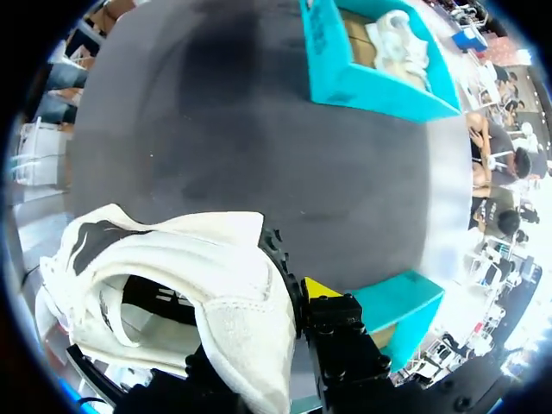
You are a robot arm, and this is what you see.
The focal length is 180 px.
**Question:** Would you say point (335, 219) is behind point (235, 172), depth-wise, from the camera's view? Reply YES or NO.
**Answer:** YES.

**Question:** depth from camera for point (385, 308)
**Answer:** Roughly 30 cm.

**Question:** How far does point (337, 96) sit from point (335, 219)?
**Answer:** Roughly 23 cm.

**Question:** Estimate the distance from the camera to point (337, 96).
**Answer:** Roughly 25 cm.

**Question:** I want to know how far point (258, 71) is from point (235, 172).
**Answer:** Roughly 20 cm.

